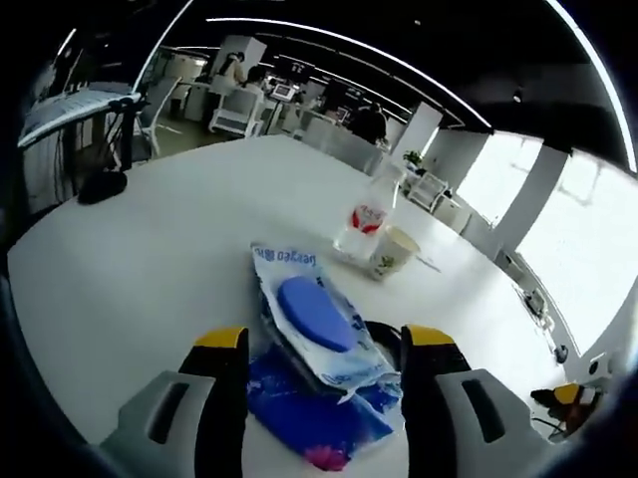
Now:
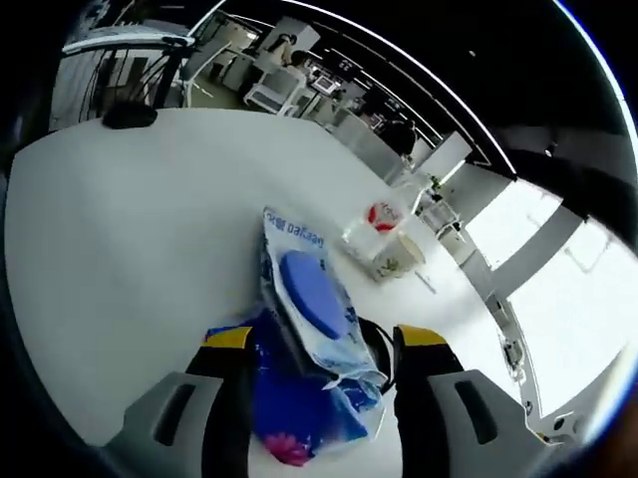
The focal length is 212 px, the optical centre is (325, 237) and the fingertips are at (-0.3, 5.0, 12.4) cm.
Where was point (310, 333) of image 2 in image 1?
[318, 355]
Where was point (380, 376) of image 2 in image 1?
[396, 376]
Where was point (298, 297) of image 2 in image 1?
[300, 323]
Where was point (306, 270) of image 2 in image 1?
[304, 293]
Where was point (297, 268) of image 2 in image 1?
[294, 294]
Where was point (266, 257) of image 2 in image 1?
[262, 295]
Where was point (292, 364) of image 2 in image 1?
[308, 387]
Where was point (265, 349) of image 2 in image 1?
[281, 378]
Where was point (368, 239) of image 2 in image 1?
[358, 243]
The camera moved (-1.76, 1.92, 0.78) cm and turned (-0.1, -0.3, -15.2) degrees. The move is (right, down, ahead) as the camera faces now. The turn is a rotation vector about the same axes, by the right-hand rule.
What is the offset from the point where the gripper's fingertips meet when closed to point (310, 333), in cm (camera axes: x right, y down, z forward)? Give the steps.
Match in image 1: (318, 355)
Lens distortion: too large to triangulate
Estimated depth ≈ 14.7 cm
Right of the camera ≈ -1.1 cm
Down from the camera ≈ 7.2 cm
From the fingertips = (right, down, depth) - fingertips = (-1.1, 7.2, 14.7) - (-0.3, 5.0, 12.4) = (-0.8, 2.2, 2.3) cm
If I closed now, would that point be between the fingertips? no
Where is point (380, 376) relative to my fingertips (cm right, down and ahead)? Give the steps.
Match in image 1: (396, 376)
Lens distortion: too large to triangulate
Estimated depth ≈ 14.9 cm
Right of the camera ≈ 4.7 cm
Down from the camera ≈ 12.1 cm
From the fingertips = (right, down, depth) - fingertips = (4.7, 12.1, 14.9) - (-0.3, 5.0, 12.4) = (5.0, 7.1, 2.5) cm
If I closed now, would that point be between the fingertips? no
